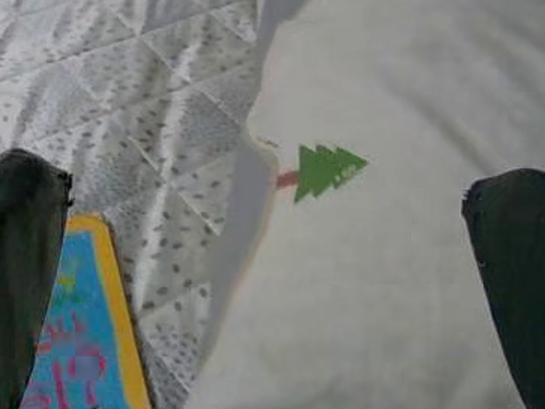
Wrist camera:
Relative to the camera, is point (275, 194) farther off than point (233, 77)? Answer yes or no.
No.
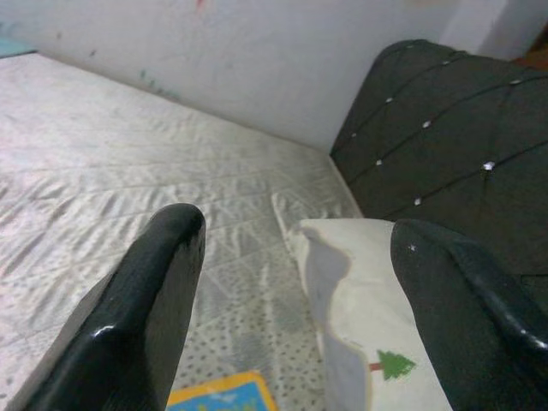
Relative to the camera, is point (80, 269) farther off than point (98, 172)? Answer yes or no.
No.
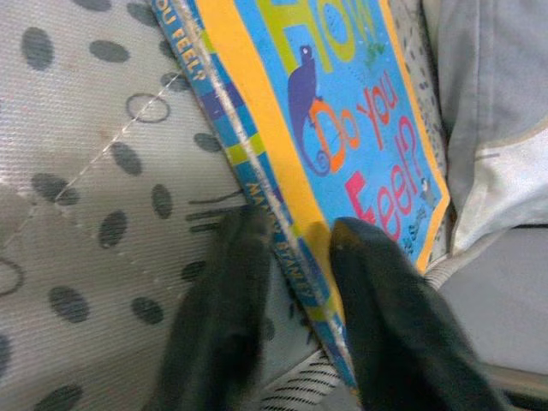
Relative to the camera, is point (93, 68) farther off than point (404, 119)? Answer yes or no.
No.
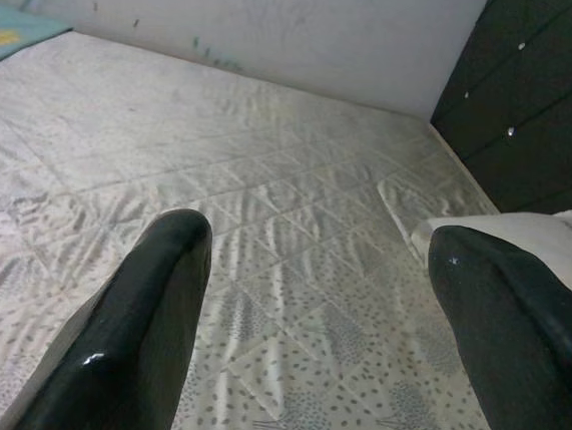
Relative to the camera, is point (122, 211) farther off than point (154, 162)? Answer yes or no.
No.
